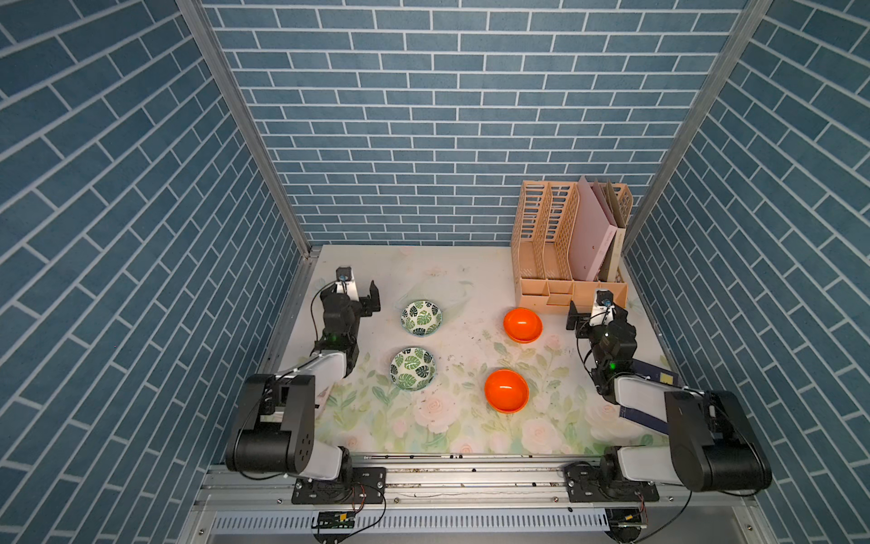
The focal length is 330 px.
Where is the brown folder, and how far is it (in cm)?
(611, 261), 95.7 cm
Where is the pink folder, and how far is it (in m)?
(596, 229), 0.875 m
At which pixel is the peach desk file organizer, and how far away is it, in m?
(625, 196), 1.045 m
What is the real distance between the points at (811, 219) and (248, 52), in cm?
122.8
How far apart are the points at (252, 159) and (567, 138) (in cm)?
90.1
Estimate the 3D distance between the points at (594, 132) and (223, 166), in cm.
98.2
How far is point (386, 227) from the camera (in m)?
1.210
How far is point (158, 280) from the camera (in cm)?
63.7
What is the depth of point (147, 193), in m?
0.611
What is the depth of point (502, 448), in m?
0.809
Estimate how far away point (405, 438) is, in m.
0.820
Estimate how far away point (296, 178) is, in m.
1.044
